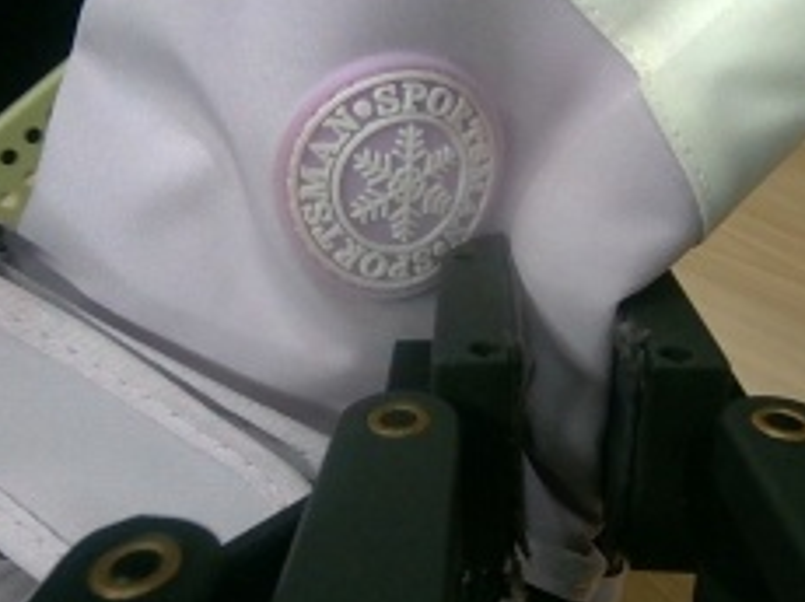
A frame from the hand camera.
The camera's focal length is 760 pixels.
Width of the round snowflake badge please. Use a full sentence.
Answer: The round snowflake badge measures 2.9 cm across.
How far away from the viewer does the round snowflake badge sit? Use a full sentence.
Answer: From the look of it, the round snowflake badge is 9.5 cm from the camera.
